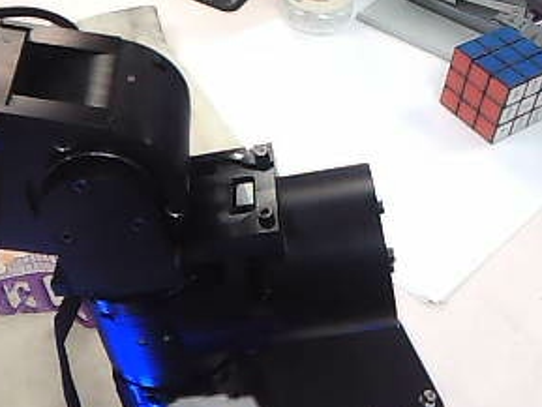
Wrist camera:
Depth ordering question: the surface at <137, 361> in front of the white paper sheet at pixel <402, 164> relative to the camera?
Yes

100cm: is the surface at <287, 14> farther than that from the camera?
No

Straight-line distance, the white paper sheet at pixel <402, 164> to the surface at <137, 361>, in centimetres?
Close to 37.1cm.

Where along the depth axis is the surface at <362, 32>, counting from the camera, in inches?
Close to 29.9in.

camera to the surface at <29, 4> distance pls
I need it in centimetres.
It's about 75.7cm away.

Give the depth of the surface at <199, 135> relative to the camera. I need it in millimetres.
646mm or so.

